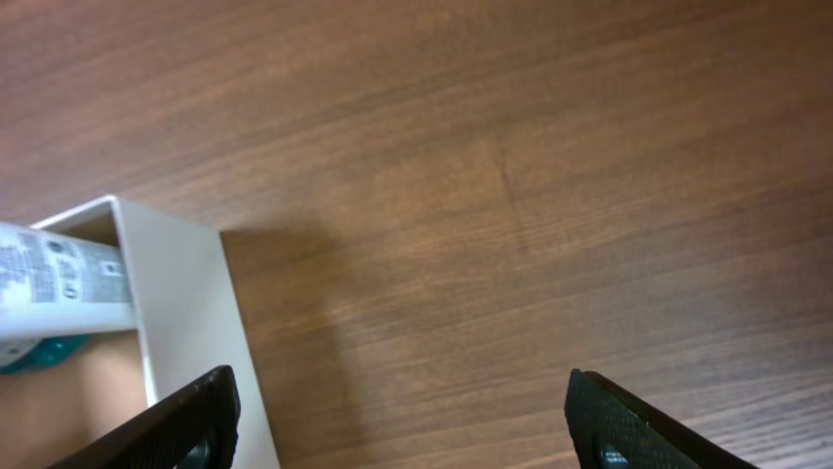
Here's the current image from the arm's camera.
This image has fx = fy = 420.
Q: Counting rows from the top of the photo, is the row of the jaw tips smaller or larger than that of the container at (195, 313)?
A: larger
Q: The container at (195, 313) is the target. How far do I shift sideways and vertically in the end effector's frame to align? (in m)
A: left 0.133, down 0.080
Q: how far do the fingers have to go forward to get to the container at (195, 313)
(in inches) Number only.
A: 5.5
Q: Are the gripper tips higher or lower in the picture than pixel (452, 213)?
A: lower
